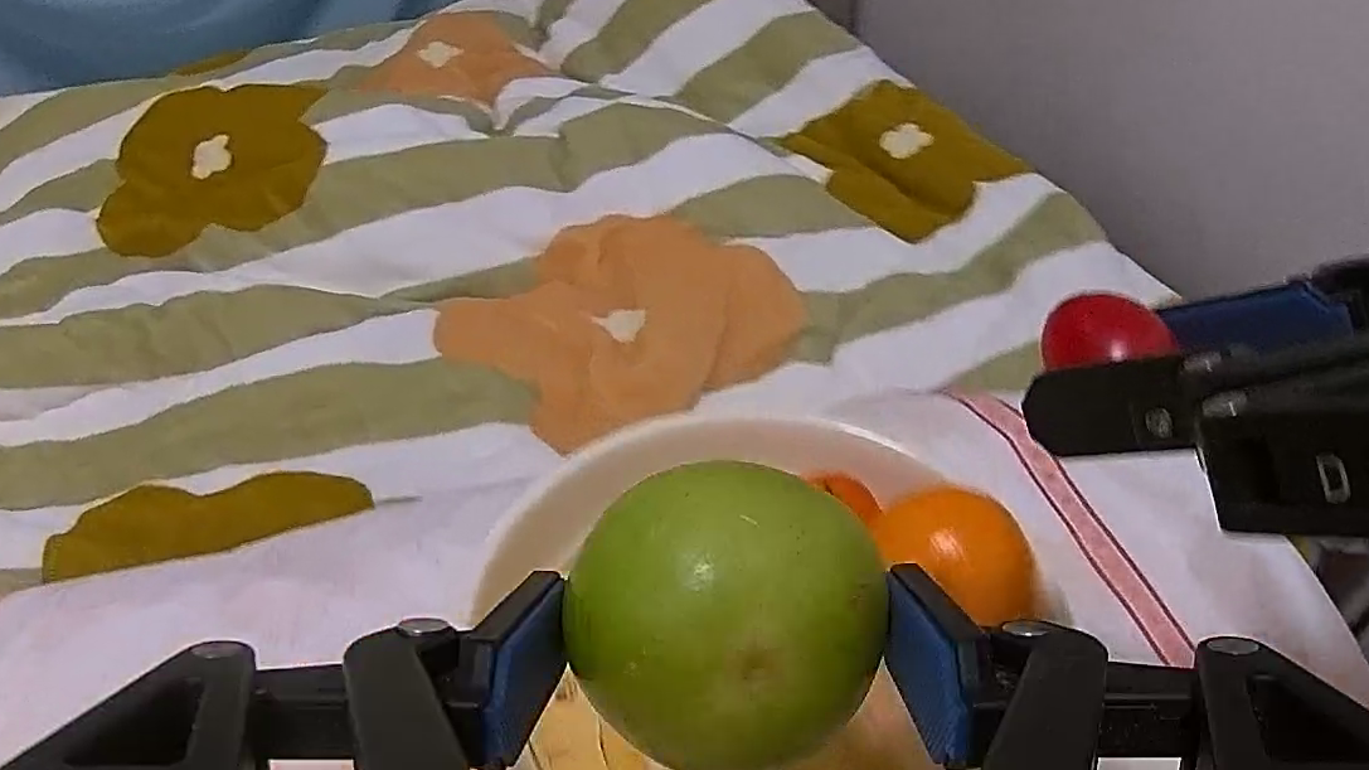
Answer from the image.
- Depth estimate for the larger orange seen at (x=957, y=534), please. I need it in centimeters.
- That's 28.3 cm.
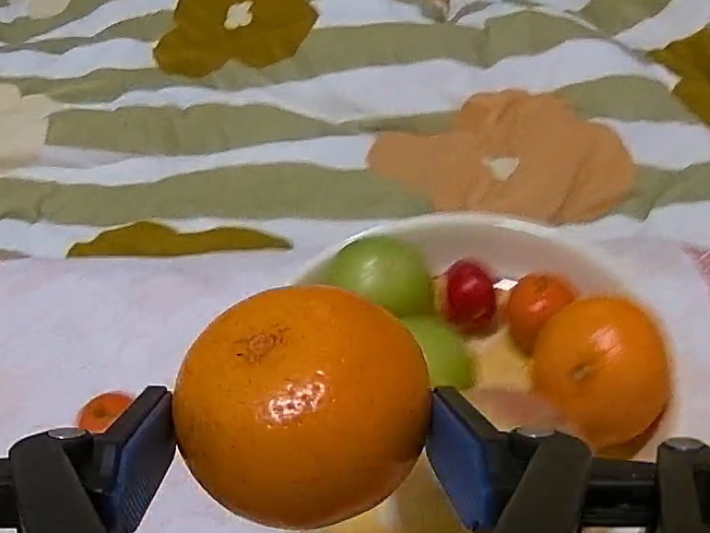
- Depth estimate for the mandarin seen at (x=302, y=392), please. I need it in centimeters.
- That's 12.2 cm.
